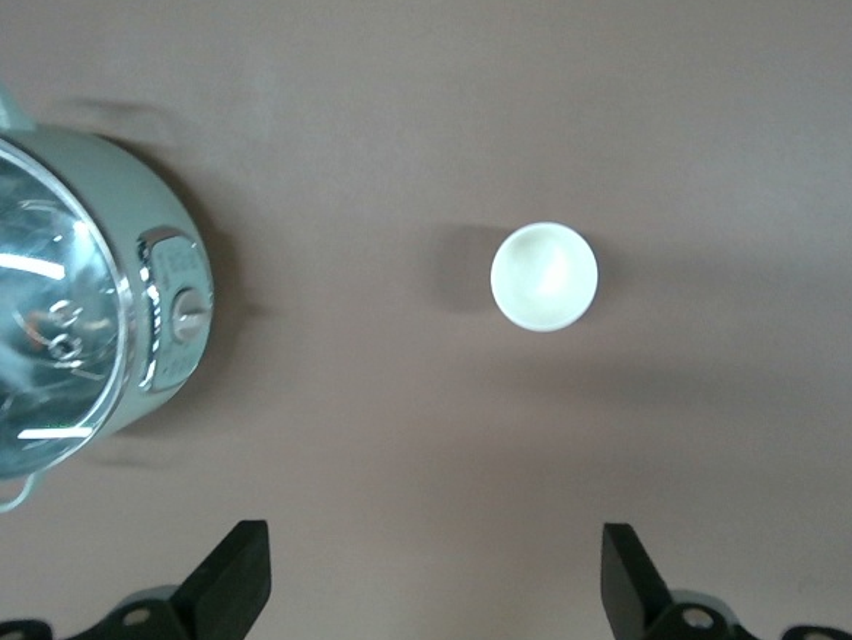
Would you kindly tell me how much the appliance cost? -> Sorry, the photo can't show that.
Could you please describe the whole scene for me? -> The camera looks down on a plain, greyish-brown surface with soft shadows across it. A pale green appliance with a clear lid and a control knob is partly in view on the left, and a small, round white object sits right of the centre. Two black gripper fingers reach in from the bottom edge.
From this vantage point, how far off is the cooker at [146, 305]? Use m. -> 0.376m.
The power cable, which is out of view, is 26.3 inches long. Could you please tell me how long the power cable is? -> The power cable is 26.3 inches long.
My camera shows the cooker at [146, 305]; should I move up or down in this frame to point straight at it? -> Up.
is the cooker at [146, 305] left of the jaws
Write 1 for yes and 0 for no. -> 1
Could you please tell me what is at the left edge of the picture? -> It is a pale green cooking appliance with a transparent lid and a knob on its side.
